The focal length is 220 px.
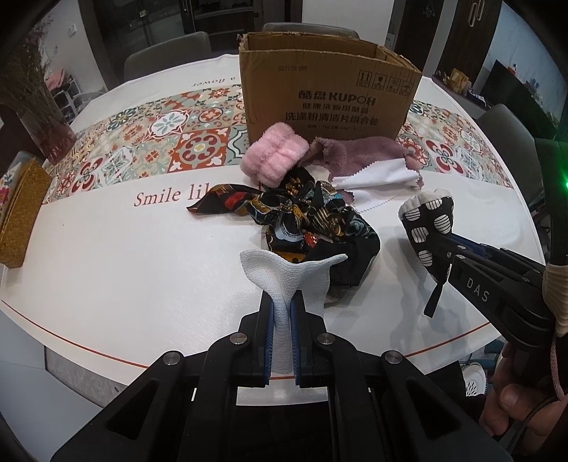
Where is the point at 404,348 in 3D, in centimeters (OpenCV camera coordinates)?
(13.6, 11.8, 19.3)

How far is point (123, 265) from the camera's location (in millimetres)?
230

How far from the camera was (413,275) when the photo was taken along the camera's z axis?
8.96 inches

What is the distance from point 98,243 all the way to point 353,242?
0.35 m

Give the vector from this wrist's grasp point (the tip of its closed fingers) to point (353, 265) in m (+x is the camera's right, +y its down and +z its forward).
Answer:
(0.065, -0.013, 0.060)

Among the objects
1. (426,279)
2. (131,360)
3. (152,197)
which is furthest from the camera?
(152,197)

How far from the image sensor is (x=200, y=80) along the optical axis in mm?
443

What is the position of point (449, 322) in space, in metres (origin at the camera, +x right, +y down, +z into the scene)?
(0.211, 0.101, 0.201)

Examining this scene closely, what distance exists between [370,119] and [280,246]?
0.23 metres

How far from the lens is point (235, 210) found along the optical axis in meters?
0.25

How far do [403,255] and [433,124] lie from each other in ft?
1.30

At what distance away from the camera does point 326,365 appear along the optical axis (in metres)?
0.07

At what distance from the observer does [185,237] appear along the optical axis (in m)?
0.25

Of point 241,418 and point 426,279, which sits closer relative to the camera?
point 241,418

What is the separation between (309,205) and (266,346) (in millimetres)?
165

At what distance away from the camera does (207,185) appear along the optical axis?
0.918 ft

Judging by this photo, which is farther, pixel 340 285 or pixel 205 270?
pixel 205 270

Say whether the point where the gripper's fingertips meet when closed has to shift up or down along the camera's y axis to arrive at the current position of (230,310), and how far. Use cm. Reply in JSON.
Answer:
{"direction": "down", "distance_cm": 3.6}

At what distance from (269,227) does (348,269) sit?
0.266 feet

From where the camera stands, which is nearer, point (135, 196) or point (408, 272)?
point (408, 272)

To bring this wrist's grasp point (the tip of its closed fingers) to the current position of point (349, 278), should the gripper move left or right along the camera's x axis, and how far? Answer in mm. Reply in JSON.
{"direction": "right", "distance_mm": 61}

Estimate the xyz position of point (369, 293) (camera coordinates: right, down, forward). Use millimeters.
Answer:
(96, 56, 221)

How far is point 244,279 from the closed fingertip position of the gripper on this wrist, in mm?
104

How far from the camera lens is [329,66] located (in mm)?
186

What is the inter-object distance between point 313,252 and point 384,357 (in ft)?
0.44

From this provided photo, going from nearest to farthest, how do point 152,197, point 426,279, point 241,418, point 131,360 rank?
point 241,418
point 131,360
point 426,279
point 152,197

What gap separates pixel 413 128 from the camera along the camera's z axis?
356 mm
